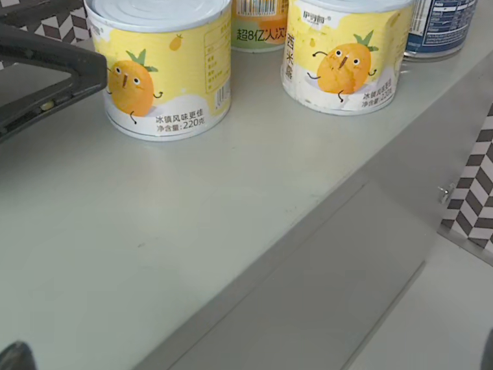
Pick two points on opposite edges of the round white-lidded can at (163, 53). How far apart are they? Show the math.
Physical size ≈ 6.6 cm
Edges: (100, 53), (229, 53)
Size in the image = 229 - 100 = 129 px
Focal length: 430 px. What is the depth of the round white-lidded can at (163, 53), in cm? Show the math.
Depth = focal length × physical size / size in the image = 430 × 6.6 / 129 = 22.0 cm
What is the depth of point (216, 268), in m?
0.178
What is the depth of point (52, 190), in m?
0.208
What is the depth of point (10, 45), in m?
0.181
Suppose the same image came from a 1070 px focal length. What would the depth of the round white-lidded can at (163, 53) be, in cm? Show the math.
Depth = focal length × physical size / size in the image = 1070 × 6.6 / 129 = 54.7 cm
